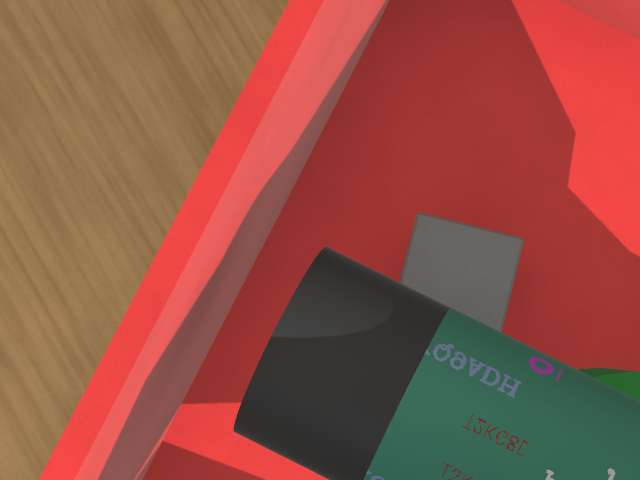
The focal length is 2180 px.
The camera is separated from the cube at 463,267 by 27.1 in.
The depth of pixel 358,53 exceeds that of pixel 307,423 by 4.6 in.
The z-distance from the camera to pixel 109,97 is 29.0 in.
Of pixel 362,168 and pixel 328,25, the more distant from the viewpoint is pixel 362,168.
